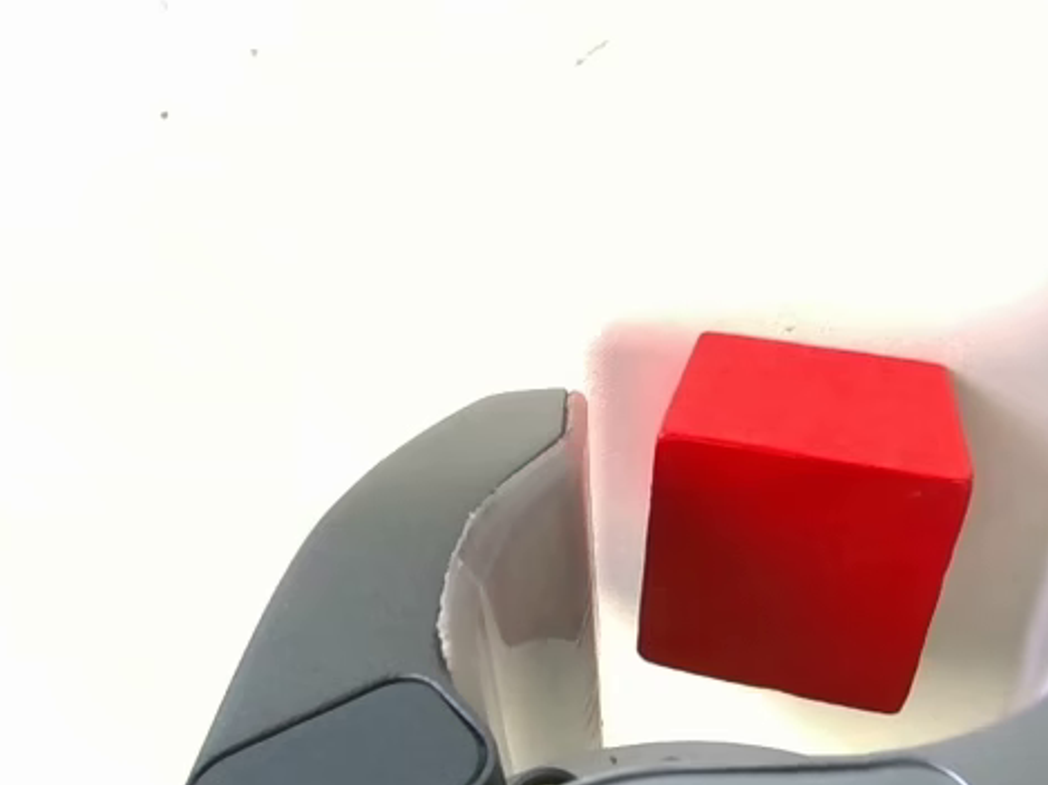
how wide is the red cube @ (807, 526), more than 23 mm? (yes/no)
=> yes
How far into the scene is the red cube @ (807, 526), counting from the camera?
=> That's 115 mm.
